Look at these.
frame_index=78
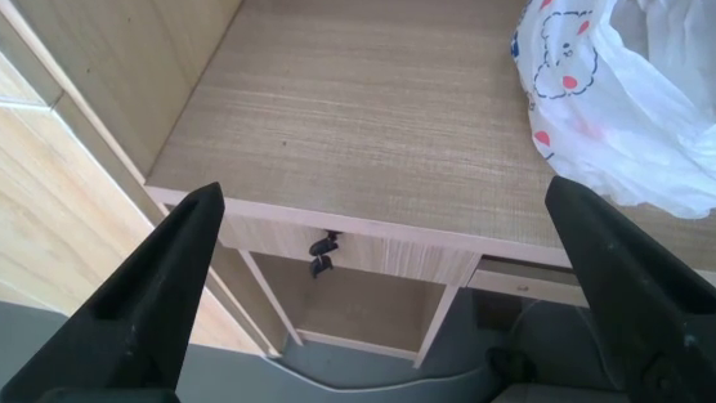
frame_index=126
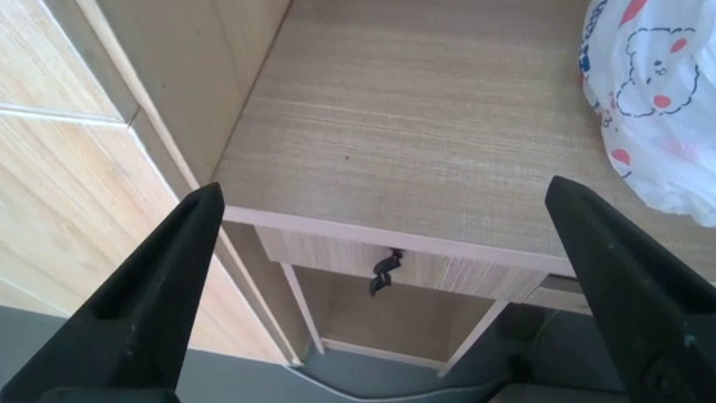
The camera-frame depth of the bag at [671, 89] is 12.0 inches.
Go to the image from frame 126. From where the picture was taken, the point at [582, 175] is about 15.2 inches away.
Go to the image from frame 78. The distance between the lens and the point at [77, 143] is 12.5 inches.
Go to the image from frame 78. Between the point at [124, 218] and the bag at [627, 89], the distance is 17.5 inches.
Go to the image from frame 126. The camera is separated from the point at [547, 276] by 16.9 inches.
